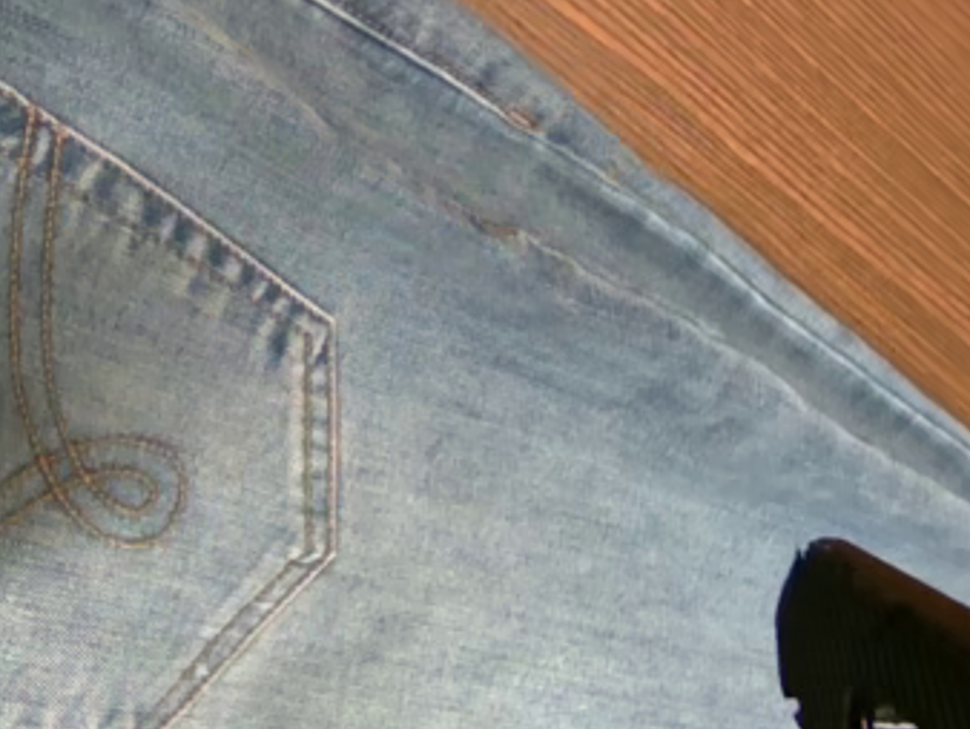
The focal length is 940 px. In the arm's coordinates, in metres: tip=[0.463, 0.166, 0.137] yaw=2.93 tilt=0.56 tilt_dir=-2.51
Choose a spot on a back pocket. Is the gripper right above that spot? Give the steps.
Back pocket: at (1, 354)
Where the gripper would land: (121, 350)
Offset right in the image ≈ -0.028 m
Offset up in the image ≈ 0.000 m
Image right, in the arm's axes = (cos(yaw), sin(yaw)) = (cos(2.93), sin(2.93)) = (-0.978, 0.210)
Image up, in the arm's axes = (-sin(yaw), cos(yaw)) = (-0.210, -0.978)
Move = offset right · image right + offset up · image up = -0.028 · (-0.978, 0.210) + 0.000 · (-0.210, -0.978) = (0.027, -0.006) m
Goal = tip + move = (0.463, 0.166) + (0.027, -0.006) = (0.490, 0.160) m
Distance to move = √(0.027² + (-0.006)²) = 0.028 m
Lined up (within 0.02 m)? 0.028 ≥ 0.02, so no
